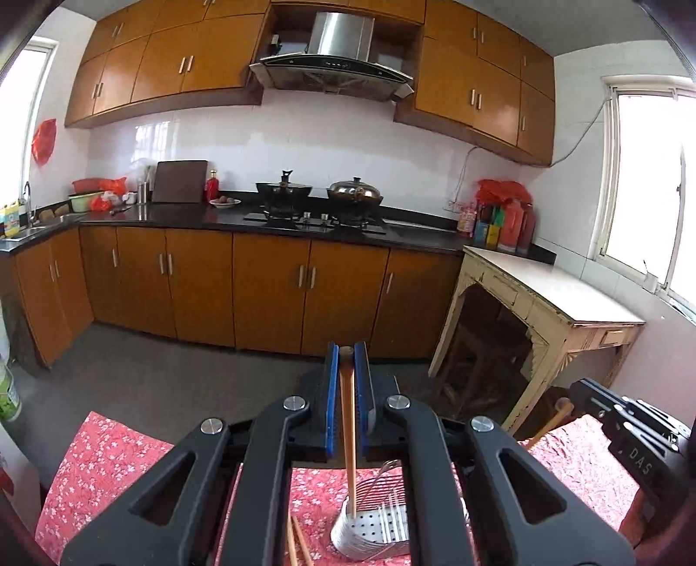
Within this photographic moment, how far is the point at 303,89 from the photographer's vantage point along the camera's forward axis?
1.321 metres

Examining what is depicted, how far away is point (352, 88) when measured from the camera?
49.04 inches

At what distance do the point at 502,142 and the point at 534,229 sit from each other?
643mm

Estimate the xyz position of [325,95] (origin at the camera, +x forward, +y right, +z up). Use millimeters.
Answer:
(1370, -138, 1165)

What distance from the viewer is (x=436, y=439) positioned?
0.059 m

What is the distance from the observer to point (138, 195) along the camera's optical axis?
135.0cm

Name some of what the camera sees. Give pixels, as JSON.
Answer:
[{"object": "metal holder", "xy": [369, 527]}, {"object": "chopstick", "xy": [348, 435]}]

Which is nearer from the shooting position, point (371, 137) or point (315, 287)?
point (315, 287)

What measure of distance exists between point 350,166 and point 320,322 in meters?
0.963

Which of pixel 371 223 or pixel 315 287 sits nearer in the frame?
pixel 315 287

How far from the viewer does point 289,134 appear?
1442 millimetres

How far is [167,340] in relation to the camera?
130.2 cm

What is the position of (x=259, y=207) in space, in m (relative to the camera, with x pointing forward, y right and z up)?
(1.483, -0.520, 0.443)

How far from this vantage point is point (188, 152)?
1.388 meters

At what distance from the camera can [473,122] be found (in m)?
1.185

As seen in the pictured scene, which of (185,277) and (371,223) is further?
(371,223)

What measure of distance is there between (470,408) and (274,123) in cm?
195.2

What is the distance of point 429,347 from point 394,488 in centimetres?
127.3
